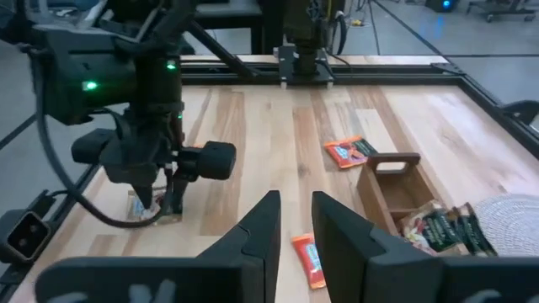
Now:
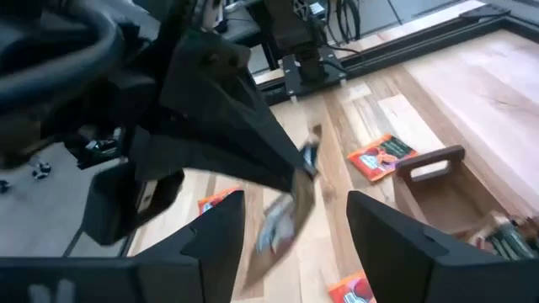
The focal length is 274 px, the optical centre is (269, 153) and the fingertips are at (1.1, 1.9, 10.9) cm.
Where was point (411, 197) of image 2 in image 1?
[376, 183]
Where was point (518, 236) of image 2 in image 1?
[445, 218]
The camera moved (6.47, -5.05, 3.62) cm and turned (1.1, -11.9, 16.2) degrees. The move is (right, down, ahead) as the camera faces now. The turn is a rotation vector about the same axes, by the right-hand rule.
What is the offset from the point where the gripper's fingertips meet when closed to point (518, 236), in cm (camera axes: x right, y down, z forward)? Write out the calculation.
In image 1: (445, 218)
Lens distortion: small
Corrected for the turn = (445, 218) rotated by (-1.1, 11.9, -16.2) degrees = (555, 166)
Parallax in y = 166 - 236 = -70 px
Pixels from centre = 166 - 153 = 13 px
Depth = (focal length × move down - pixels from centre × move ahead) / parallax = (274 × (-5.05) - 13 × 3.62) / (-70) = (-1383.7 - 47.06) / (-70) = -1430.76 / (-70) = 20.4 cm
Right of the camera ≈ 18.8 cm
Down from the camera ≈ 6.3 cm
Offset = (right, down, depth) - fingertips = (18.8, 6.3, 20.4) - (1.1, 1.9, 10.9) = (17.7, 4.4, 9.5) cm
Between the fingers? no
